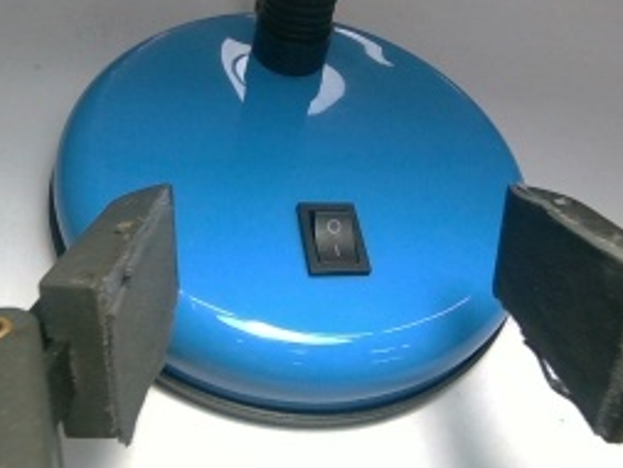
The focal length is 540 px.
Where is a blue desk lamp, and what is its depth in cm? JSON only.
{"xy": [336, 163], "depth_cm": 15.0}
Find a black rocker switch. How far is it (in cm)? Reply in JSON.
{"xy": [331, 237], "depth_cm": 13.3}
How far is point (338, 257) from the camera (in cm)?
13.0
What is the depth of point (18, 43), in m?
0.197
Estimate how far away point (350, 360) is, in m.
0.122
